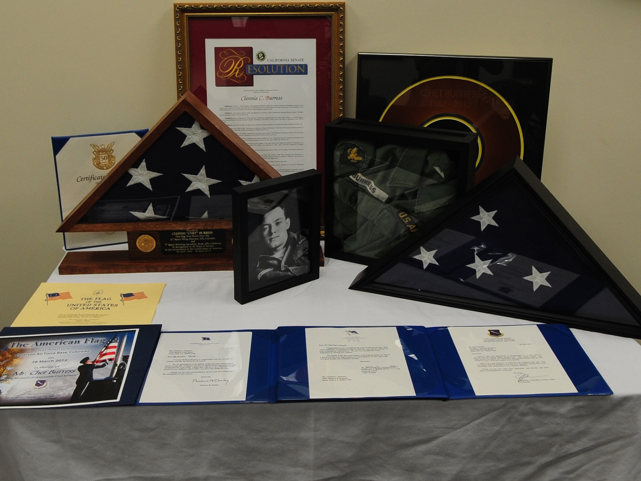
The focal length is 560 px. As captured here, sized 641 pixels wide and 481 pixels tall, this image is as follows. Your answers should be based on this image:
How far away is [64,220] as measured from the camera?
4.03ft

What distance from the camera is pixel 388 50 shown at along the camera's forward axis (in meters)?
1.33

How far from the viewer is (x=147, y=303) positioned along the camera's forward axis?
1.11m

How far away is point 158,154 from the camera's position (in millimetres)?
1185

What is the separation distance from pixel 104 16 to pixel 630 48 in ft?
4.02

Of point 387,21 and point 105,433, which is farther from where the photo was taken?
point 387,21

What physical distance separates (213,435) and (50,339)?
346 mm

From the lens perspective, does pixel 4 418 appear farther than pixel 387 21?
No

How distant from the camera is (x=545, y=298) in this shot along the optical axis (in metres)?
1.08

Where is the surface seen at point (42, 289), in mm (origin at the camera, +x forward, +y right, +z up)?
(1137, -566, -101)

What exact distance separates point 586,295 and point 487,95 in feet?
1.68

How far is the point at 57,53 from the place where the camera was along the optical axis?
1289 millimetres

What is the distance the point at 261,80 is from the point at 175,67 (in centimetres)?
21

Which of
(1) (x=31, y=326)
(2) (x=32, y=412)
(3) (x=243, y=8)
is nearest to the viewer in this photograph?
(2) (x=32, y=412)

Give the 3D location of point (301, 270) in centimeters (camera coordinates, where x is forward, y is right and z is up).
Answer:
(120, -4, -6)

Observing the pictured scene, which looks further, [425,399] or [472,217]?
[472,217]

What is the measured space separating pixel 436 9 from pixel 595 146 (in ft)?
1.73

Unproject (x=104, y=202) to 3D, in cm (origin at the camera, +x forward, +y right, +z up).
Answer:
(119, -46, 8)

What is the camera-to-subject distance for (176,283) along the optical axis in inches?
47.1

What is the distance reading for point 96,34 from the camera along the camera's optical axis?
4.20 feet

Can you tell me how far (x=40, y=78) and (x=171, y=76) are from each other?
0.30m

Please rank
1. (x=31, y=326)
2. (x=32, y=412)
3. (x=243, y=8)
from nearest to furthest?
(x=32, y=412)
(x=31, y=326)
(x=243, y=8)

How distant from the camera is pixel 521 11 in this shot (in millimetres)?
1297
